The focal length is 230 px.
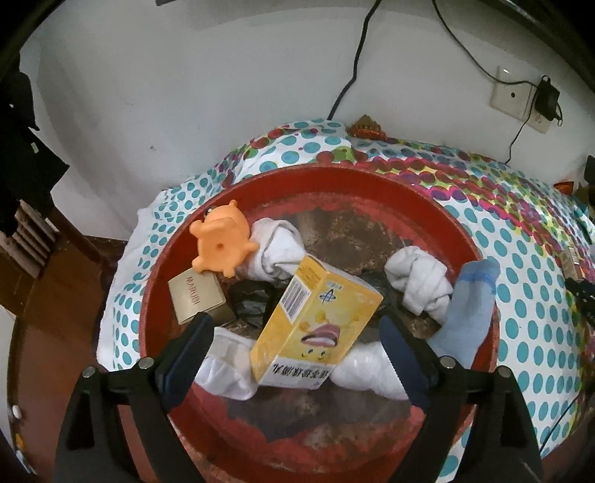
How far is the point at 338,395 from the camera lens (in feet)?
0.52

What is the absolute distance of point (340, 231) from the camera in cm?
24.7

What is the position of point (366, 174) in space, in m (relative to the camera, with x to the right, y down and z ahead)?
(0.081, -0.090, 0.244)

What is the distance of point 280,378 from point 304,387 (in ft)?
0.08

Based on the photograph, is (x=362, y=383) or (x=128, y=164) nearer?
(x=362, y=383)

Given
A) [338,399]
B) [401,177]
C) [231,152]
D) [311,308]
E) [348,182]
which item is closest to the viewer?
[311,308]

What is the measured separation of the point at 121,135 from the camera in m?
0.43

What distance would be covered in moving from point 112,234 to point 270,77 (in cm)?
121.6

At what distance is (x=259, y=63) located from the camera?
0.28m

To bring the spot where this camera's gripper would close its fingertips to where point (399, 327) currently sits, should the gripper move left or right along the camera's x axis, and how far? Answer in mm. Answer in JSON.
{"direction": "right", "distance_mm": 45}

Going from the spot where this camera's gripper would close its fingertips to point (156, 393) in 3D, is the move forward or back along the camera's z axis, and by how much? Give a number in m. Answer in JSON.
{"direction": "back", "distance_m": 0.077}

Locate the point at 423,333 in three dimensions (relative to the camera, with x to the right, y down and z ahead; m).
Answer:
(0.115, 0.074, 0.176)

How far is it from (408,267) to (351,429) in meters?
0.14

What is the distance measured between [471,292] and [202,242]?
0.692ft

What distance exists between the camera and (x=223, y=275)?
184 mm

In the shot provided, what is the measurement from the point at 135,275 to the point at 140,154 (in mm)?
342

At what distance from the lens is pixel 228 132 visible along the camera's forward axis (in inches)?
16.43

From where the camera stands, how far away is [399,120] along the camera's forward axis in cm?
32.8

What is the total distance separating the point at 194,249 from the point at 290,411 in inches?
7.50

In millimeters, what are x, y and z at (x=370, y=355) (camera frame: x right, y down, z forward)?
(49, 69, 137)

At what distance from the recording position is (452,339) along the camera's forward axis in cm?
12.6

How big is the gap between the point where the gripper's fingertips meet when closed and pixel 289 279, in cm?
5.3

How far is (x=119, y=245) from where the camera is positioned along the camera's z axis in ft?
3.30

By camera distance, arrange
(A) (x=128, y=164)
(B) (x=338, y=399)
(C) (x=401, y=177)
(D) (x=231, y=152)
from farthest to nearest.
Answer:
(A) (x=128, y=164)
(D) (x=231, y=152)
(C) (x=401, y=177)
(B) (x=338, y=399)

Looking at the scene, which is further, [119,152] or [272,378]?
[119,152]

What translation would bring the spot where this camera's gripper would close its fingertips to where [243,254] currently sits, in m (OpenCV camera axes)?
(-0.043, -0.033, 0.051)

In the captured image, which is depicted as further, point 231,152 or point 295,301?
point 231,152
